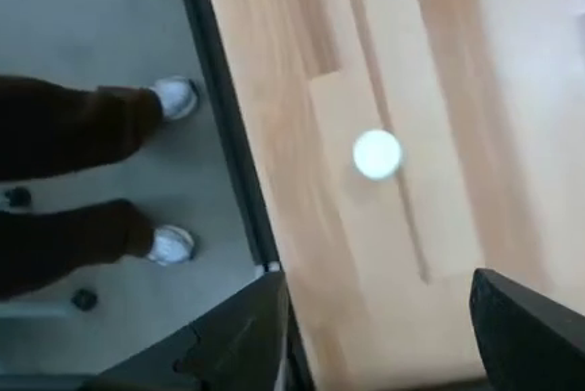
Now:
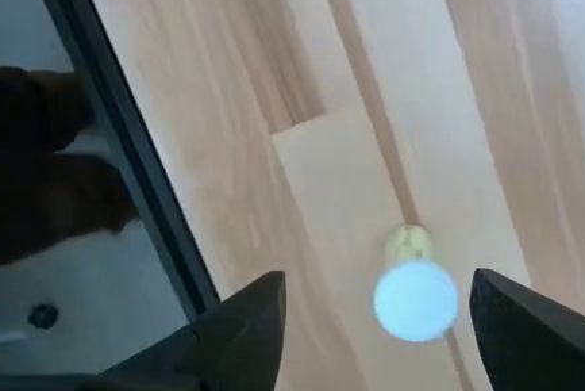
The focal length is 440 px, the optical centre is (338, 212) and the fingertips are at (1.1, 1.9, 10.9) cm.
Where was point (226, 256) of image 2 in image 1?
[270, 160]
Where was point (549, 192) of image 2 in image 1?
[479, 132]
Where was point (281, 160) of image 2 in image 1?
[312, 98]
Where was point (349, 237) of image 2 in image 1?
[350, 151]
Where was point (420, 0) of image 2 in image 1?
[403, 2]
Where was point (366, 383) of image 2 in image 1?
[354, 257]
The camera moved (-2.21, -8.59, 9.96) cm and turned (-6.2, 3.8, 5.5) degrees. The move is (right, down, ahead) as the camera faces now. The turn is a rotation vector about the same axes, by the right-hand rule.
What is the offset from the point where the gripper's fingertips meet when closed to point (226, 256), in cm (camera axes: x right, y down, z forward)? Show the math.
Same point in image 1: (270, 160)
Lens distortion: small
Corrected for the turn = (270, 160) rotated by (6.2, -3.8, -5.5) degrees = (231, 118)
Disparity in y = 118 - 256 = -138 px
Pixels from centre = 118 - 212 = -94 px
Depth = (focal length * move down - pixels from centre * move ahead) / disparity = (440 * (-8.59) - (-94) * 9.96) / (-138) = (-3779.6 - (-936.24)) / (-138) = -2843.36 / (-138) = 20.6 cm
Right of the camera = (x - centre x) * depth / focal length = (226 - 338) * 20.6 / 440 = -5.2 cm
Down from the camera = (y - centre y) * depth / focal length = (256 - 212) * 20.6 / 440 = 2.1 cm
Offset = (right, down, depth) - fingertips = (-5.2, 2.1, 20.6) - (1.1, 1.9, 10.9) = (-6.3, 0.2, 9.7) cm
Would the fingertips close on that exact spot? no
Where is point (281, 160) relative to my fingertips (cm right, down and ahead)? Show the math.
Same point in image 1: (312, 98)
Lens distortion: small
Corrected for the turn = (312, 98) rotated by (6.2, -3.8, -5.5) degrees = (268, 49)
Disparity in y = 49 - 160 = -111 px
Pixels from centre = 49 - 212 = -163 px
Depth = (focal length * move down - pixels from centre * move ahead) / disparity = (440 * (-8.59) - (-163) * 9.96) / (-111) = (-3779.6 - (-1623.48)) / (-111) = -2156.12 / (-111) = 19.4 cm
Right of the camera = (x - centre x) * depth / focal length = (281 - 338) * 19.4 / 440 = -2.5 cm
Down from the camera = (y - centre y) * depth / focal length = (160 - 212) * 19.4 / 440 = -2.3 cm
Offset = (right, down, depth) - fingertips = (-2.5, -2.3, 19.4) - (1.1, 1.9, 10.9) = (-3.6, -4.2, 8.5) cm
Would the fingertips close on that exact spot? no
